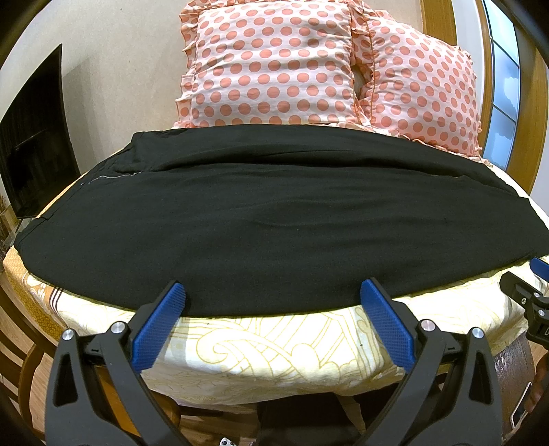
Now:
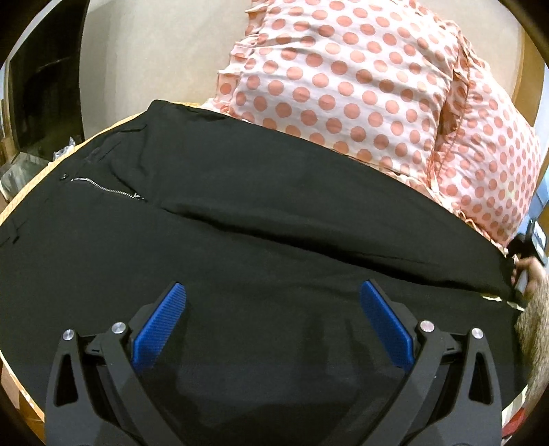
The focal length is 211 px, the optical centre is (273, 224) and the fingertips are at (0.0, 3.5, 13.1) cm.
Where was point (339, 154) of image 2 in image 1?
[274, 125]
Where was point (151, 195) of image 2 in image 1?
[144, 168]
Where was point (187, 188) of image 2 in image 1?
[165, 158]
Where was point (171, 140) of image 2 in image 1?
[151, 146]
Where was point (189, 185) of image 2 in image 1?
[165, 157]
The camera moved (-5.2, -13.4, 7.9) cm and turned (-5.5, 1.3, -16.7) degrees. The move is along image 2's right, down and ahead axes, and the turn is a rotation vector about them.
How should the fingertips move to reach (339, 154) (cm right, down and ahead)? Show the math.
In image 1: (274, 125)
Lens distortion: too large to triangulate
Depth ≈ 31.3 cm
Right of the camera ≈ 10.4 cm
Down from the camera ≈ -11.2 cm
Offset = (right, down, depth) - fingertips = (10.4, -11.2, 31.3) - (0.0, 3.5, 13.1) = (10.4, -14.7, 18.2) cm
Is that point where the fingertips would close? no
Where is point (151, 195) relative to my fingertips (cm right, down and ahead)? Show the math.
In image 1: (144, 168)
Lens distortion: too large to triangulate
Depth ≈ 16.9 cm
Right of the camera ≈ -11.2 cm
Down from the camera ≈ -2.7 cm
Offset = (right, down, depth) - fingertips = (-11.2, -2.7, 16.9) - (0.0, 3.5, 13.1) = (-11.2, -6.2, 3.8) cm
Is that point where the fingertips would close? no
